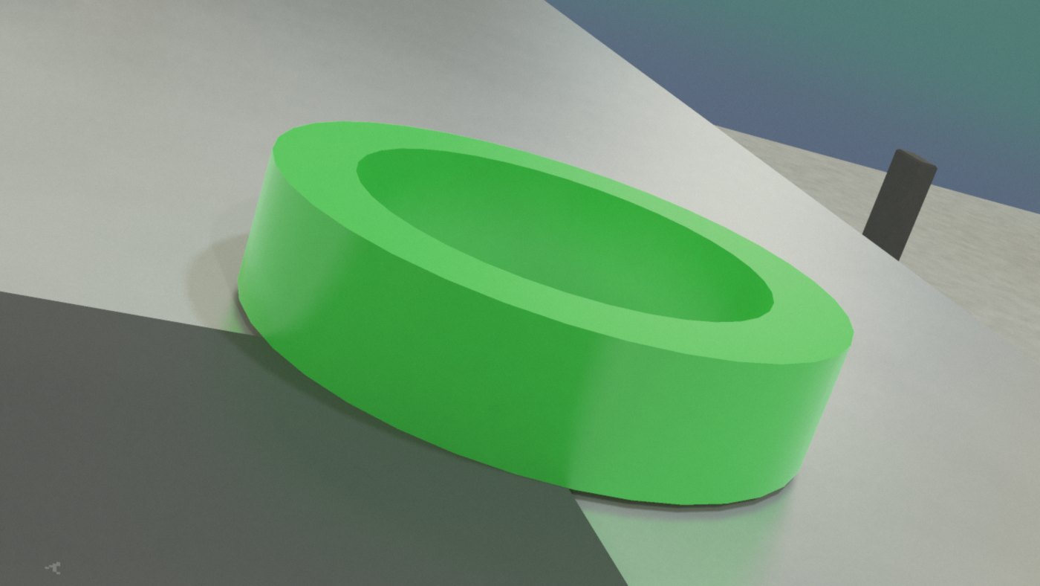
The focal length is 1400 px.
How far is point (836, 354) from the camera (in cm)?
22.2
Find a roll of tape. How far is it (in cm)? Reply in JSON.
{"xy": [529, 341], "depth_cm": 19.5}
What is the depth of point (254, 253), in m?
0.227
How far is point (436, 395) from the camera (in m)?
0.200
